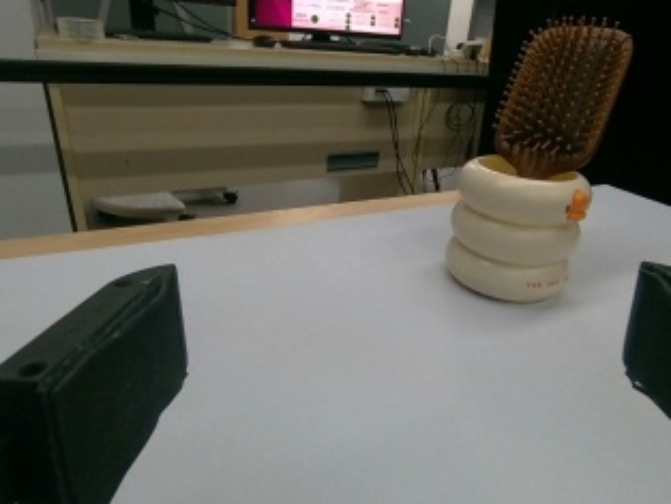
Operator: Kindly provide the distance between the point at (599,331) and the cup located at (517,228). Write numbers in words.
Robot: four inches
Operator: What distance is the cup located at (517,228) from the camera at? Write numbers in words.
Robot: thirteen inches
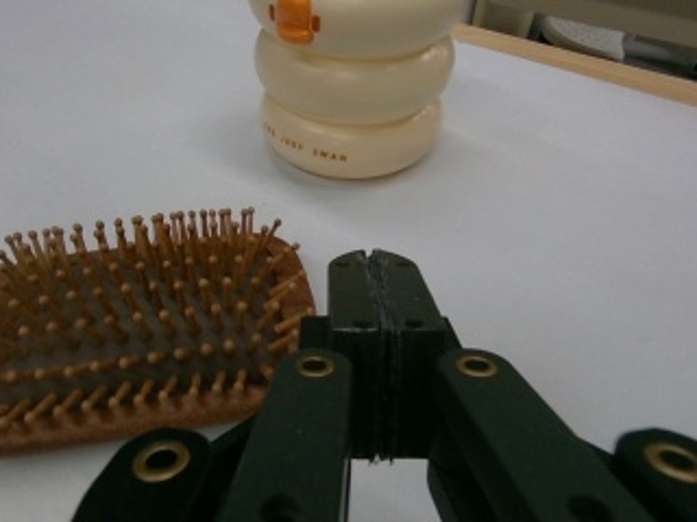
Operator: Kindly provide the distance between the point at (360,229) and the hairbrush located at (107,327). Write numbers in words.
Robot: five inches
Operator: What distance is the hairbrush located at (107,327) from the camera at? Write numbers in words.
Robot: six inches
